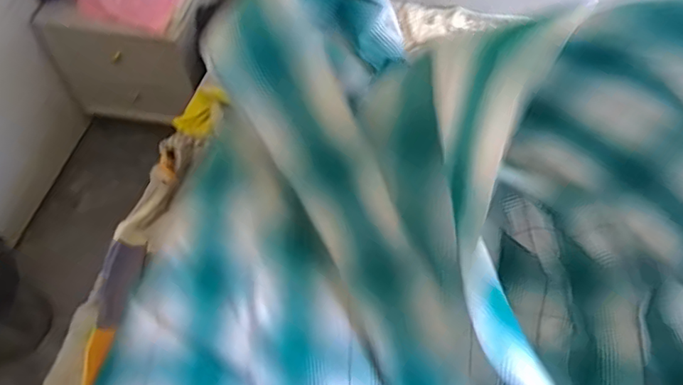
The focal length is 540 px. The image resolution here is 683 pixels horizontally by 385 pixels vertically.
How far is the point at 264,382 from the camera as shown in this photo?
81.2cm

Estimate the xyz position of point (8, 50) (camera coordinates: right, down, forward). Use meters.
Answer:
(-0.856, -0.358, 1.445)

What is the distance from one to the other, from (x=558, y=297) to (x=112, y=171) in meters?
1.320

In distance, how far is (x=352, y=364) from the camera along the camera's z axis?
2.756 feet

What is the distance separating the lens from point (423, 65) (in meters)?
0.745

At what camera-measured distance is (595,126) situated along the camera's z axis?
2.833 ft

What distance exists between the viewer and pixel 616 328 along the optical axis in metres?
0.881

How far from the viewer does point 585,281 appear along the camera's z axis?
0.955 m

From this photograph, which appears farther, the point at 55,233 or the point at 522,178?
the point at 55,233

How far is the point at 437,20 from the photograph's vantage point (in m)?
1.298

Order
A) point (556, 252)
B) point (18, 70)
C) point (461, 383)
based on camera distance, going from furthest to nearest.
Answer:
1. point (18, 70)
2. point (556, 252)
3. point (461, 383)

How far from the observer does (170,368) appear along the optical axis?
82.2cm

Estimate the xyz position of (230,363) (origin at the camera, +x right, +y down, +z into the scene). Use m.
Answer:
(-0.173, 0.268, 0.827)

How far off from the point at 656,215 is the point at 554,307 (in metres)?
0.224

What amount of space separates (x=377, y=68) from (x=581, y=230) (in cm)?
48.0

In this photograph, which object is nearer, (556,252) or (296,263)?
(296,263)

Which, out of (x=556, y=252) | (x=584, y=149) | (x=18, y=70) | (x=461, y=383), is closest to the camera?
(x=461, y=383)

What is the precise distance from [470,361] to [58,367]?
2.285ft

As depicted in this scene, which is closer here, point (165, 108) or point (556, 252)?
point (556, 252)

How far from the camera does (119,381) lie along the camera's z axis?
0.811 m

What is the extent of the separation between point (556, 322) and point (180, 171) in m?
0.767

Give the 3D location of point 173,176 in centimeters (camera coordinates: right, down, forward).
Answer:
(-33.2, -2.9, 108.8)

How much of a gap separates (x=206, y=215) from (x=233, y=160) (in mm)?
107
